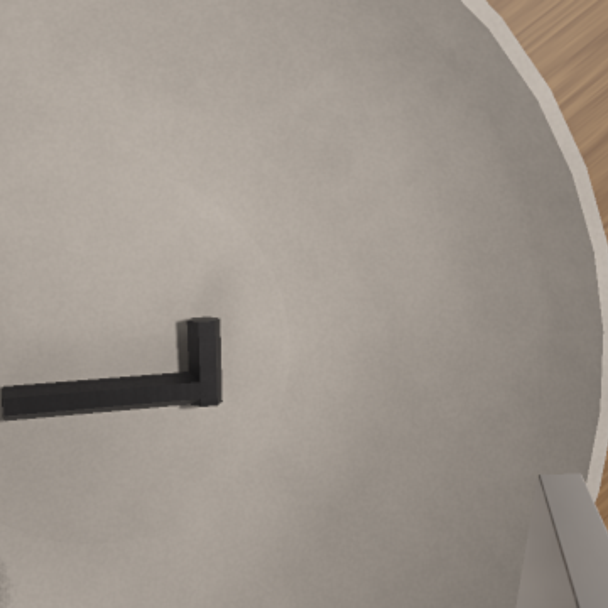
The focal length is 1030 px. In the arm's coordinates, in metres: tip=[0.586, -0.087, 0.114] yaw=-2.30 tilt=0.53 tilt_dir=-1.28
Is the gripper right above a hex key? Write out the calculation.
Hex key: pixel (129, 389)
Going straight down, the gripper lands at: (96, 381)
Gap right in the picture ≈ 0.006 m
Gap up in the picture ≈ -0.001 m
Picture right, in the arm's axes = (cos(yaw), sin(yaw)) = (cos(-2.30), sin(-2.30)) = (-0.666, -0.746)
Picture up, in the arm's axes = (-sin(yaw), cos(yaw)) = (0.746, -0.666)
Move = gap right × picture right + gap up × picture up = 0.006 × (-0.666, -0.746) + (-0.001) × (0.746, -0.666) = (-0.005, -0.004) m
Goal = tip + move = (0.586, -0.087) + (-0.005, -0.004) = (0.581, -0.091) m
Distance to move = √((-0.005)² + (-0.004)²) = 0.006 m
Lined up (within 0.02 m)? 0.006 < 0.02, so yes
